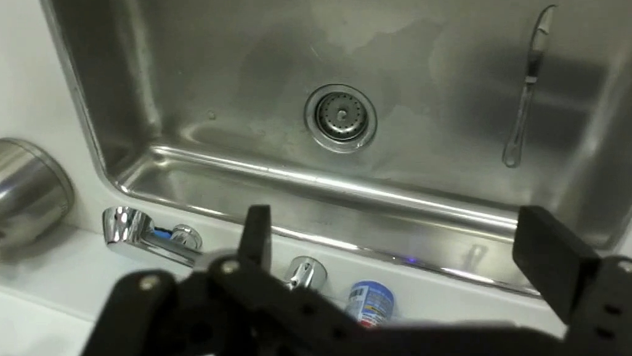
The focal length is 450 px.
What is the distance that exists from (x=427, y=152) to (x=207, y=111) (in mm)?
377

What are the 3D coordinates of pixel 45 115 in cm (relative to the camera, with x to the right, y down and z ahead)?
(-42.8, -9.9, 70.6)

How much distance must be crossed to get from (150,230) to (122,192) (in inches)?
11.26

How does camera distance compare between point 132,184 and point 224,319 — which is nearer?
point 224,319

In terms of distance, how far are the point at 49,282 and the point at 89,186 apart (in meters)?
0.171

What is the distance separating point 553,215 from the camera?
0.669m

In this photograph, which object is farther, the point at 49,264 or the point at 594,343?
the point at 49,264

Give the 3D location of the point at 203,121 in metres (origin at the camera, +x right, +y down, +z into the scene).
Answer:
(-0.200, -0.100, 0.799)

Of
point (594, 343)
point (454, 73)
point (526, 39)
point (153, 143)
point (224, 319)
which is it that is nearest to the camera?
point (594, 343)

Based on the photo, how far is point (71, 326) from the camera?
0.686 m

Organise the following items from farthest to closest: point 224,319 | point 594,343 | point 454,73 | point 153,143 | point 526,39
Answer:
point 153,143 > point 454,73 > point 526,39 > point 224,319 > point 594,343

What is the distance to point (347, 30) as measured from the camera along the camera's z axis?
2.059 ft

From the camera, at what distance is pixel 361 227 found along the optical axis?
27.80 inches

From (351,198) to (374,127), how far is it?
124mm

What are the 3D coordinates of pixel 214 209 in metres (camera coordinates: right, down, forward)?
(-0.170, 0.052, 0.751)

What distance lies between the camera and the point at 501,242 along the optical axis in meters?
0.672

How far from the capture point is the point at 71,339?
2.188 feet

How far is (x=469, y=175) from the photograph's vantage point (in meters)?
0.686

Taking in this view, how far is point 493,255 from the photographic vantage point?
656 millimetres

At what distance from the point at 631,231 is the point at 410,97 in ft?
1.024

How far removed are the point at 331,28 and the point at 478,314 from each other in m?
0.450

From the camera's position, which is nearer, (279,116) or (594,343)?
(594,343)

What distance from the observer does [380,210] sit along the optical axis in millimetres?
728
